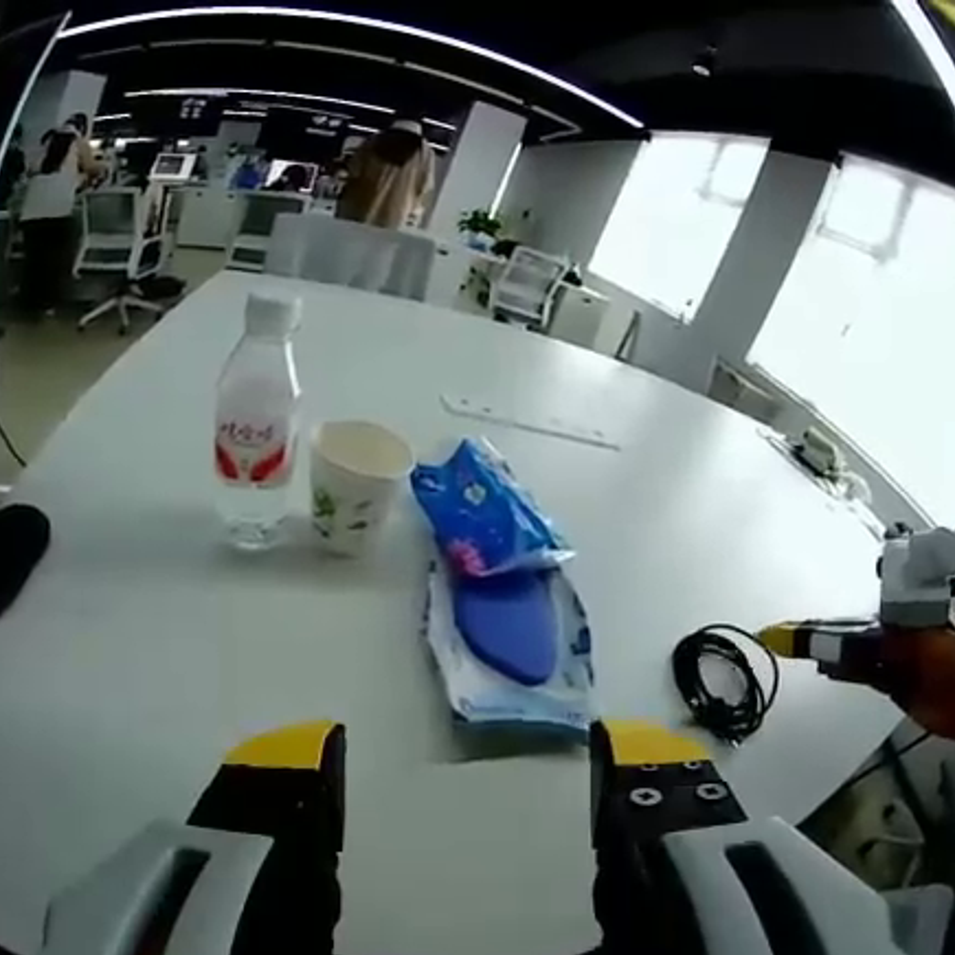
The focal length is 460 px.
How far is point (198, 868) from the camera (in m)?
0.05
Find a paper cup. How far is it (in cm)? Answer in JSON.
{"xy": [354, 473], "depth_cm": 28.1}
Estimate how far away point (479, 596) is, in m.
0.33
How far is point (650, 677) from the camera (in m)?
0.34
